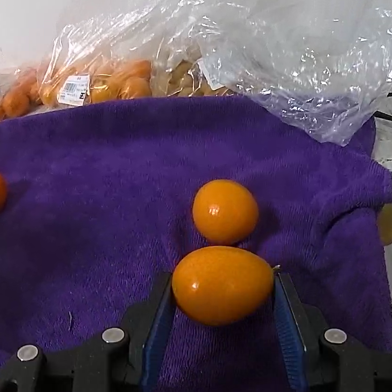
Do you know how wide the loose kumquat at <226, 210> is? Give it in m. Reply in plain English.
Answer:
roughly 0.03 m
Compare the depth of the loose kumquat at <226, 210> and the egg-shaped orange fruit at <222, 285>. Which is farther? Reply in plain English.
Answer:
The loose kumquat is further.
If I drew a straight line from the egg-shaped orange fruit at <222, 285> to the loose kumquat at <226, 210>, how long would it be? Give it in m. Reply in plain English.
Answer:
It comes to 0.05 m.
